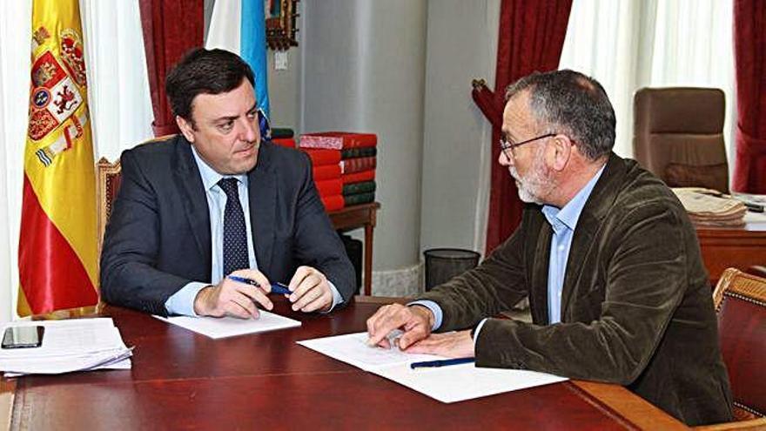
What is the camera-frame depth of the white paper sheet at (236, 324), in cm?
229.3
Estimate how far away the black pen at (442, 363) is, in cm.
198.2
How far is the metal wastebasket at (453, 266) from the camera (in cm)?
584.8
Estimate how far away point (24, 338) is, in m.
2.06
